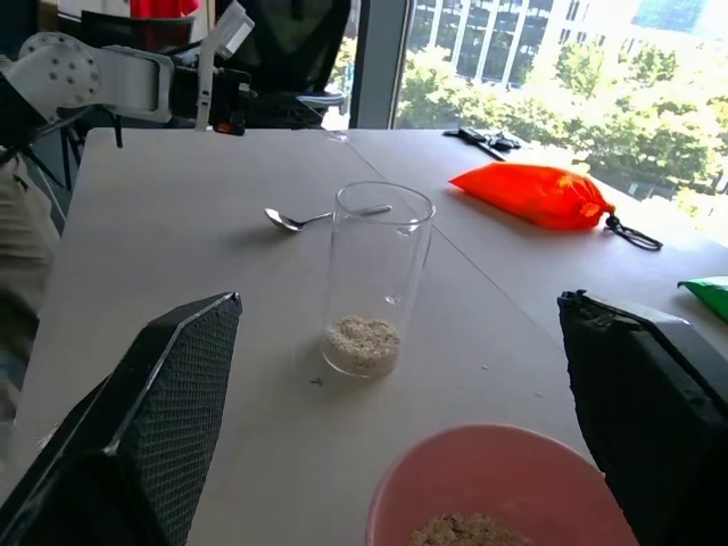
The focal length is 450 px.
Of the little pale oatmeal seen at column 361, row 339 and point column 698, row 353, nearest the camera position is point column 698, row 353.
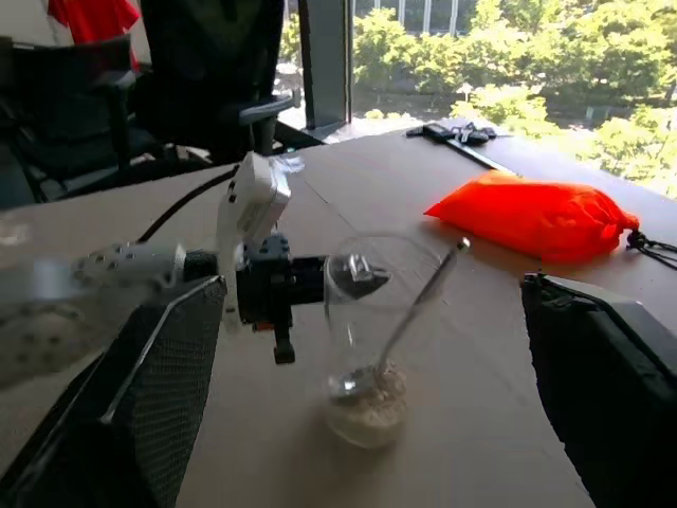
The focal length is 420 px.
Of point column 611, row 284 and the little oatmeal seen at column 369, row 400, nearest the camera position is the little oatmeal seen at column 369, row 400.
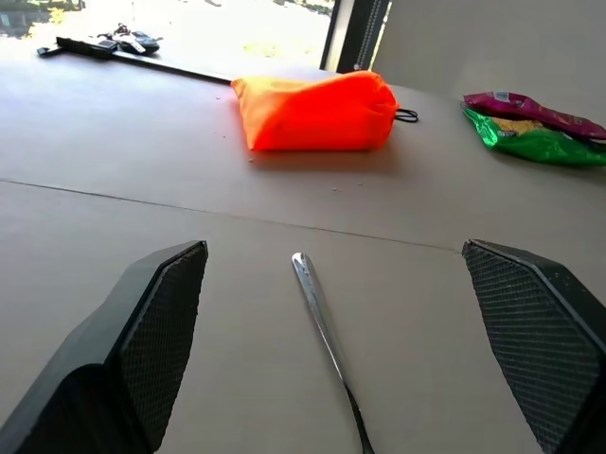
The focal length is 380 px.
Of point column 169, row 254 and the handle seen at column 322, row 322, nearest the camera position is point column 169, row 254.
